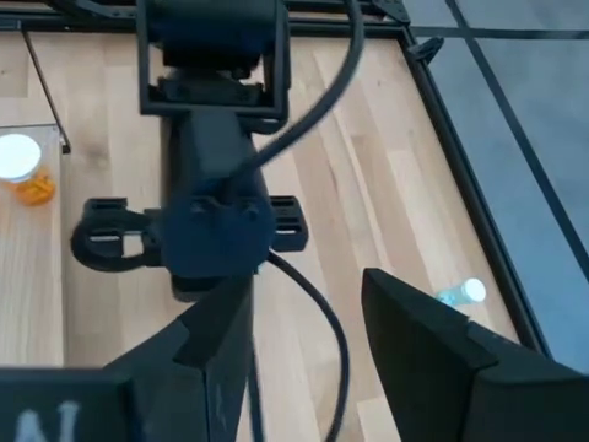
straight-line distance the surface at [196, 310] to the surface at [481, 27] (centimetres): 269.7
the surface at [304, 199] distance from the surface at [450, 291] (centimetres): 21.5
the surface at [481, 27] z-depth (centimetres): 228.7
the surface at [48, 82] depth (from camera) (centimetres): 49.1
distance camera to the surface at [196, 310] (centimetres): 7.7
